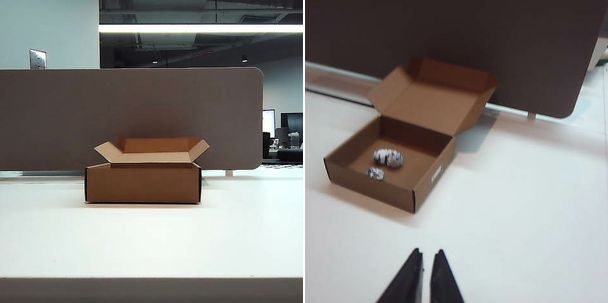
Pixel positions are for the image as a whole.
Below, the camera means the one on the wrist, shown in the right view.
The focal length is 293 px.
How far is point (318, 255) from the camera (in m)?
0.48
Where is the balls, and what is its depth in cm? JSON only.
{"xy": [375, 173], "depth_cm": 60.1}
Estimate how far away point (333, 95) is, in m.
0.88
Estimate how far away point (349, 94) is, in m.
0.89
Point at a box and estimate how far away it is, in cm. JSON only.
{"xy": [429, 181], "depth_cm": 58.2}
